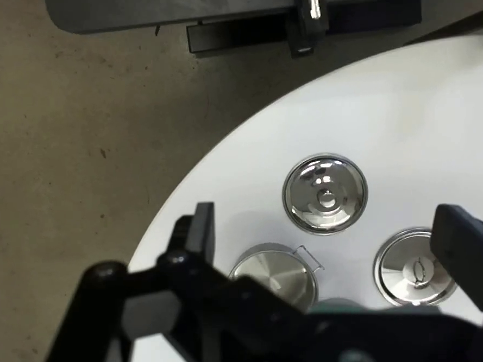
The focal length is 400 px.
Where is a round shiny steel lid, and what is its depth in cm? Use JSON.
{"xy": [325, 187], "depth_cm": 45.0}
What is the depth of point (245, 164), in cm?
45.1
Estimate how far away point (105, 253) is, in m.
1.32
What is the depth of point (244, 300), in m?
0.09
